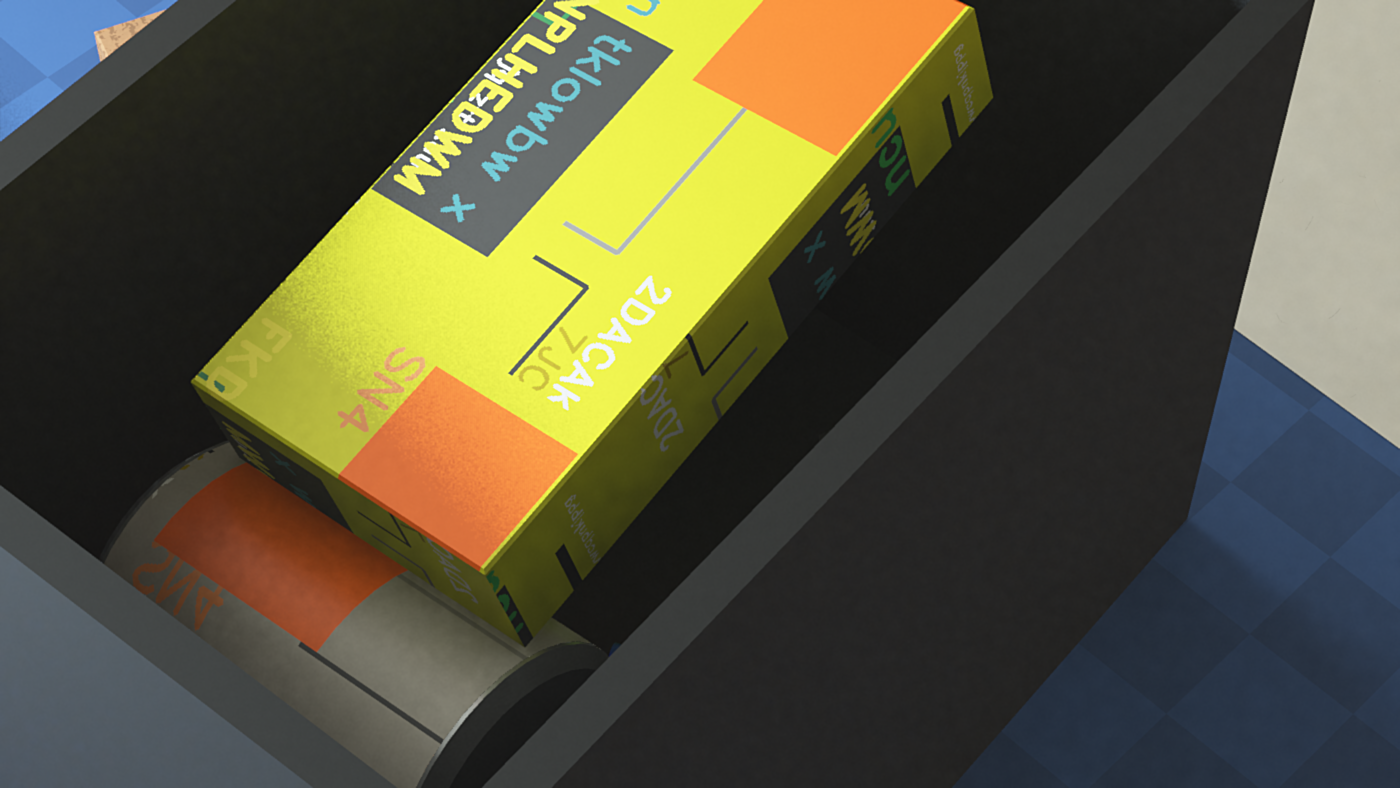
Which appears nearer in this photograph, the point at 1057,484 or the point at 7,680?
the point at 7,680

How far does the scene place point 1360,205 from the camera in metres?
1.792

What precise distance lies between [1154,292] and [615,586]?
20.4 centimetres

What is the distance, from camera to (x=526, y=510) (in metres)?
0.660

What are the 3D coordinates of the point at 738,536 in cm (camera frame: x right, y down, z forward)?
(0.8, 2.9, 63.3)

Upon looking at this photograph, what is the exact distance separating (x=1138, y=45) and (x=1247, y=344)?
7.81 inches

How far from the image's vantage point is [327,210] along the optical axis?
80.3 centimetres

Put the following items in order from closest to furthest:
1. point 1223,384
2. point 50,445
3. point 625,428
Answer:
1. point 625,428
2. point 50,445
3. point 1223,384

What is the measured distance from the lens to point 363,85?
2.571 ft

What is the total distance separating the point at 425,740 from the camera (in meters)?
0.669

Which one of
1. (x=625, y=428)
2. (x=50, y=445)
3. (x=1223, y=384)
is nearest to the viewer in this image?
(x=625, y=428)

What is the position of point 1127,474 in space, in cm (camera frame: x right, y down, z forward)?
(11.2, 2.1, 82.0)

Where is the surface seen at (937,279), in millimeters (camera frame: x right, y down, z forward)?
(67, -32, 887)

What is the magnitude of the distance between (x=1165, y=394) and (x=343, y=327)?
0.229 meters

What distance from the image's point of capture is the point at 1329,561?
2.931 feet

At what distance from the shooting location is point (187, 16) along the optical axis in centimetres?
71.5

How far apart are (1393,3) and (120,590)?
139.7 cm

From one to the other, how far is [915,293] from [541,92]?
0.686ft

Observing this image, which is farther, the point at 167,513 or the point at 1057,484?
the point at 1057,484

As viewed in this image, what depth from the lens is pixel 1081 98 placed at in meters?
0.790

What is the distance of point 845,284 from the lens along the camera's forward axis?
921 mm

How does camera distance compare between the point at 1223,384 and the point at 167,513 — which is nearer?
the point at 167,513

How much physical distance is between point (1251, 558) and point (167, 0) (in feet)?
1.292
